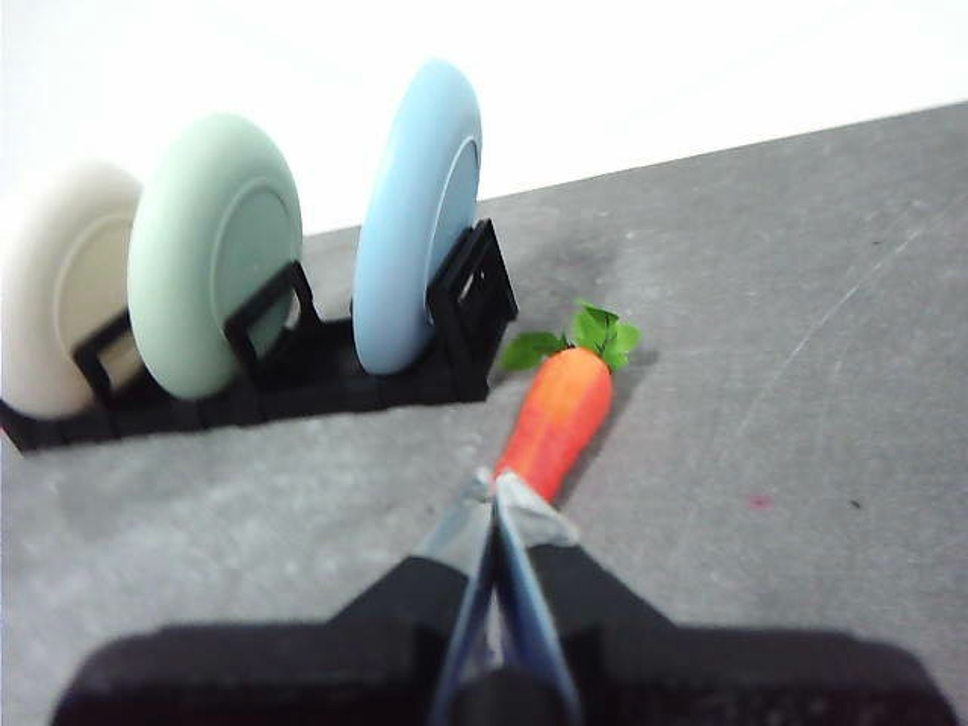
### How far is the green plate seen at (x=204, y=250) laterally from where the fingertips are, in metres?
0.172 m left

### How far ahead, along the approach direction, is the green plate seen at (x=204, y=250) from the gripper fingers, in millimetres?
approx. 288 mm

